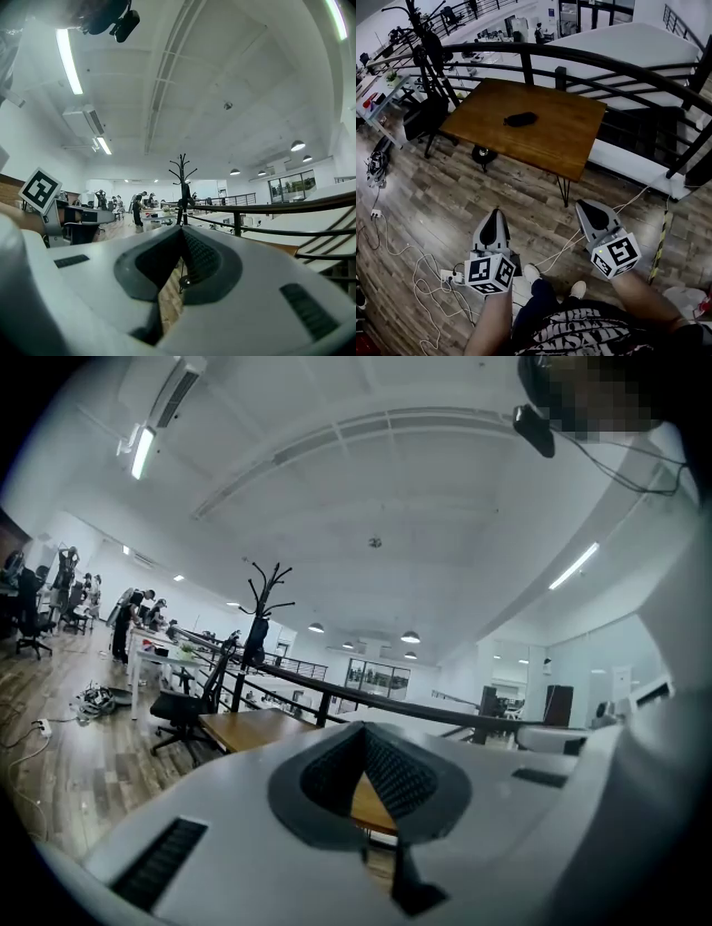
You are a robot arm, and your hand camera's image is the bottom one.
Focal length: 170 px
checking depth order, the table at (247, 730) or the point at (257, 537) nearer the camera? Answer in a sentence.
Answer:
Comparing the table at (247, 730) and the point at (257, 537), the smaller distance from the camera belongs to the table at (247, 730).
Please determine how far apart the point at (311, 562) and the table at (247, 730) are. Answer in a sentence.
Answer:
A straight line from the point at (311, 562) to the table at (247, 730) would be 14.2 ft long.
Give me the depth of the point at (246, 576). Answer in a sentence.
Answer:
Measured from the camera, the point at (246, 576) is 13.3 ft away.
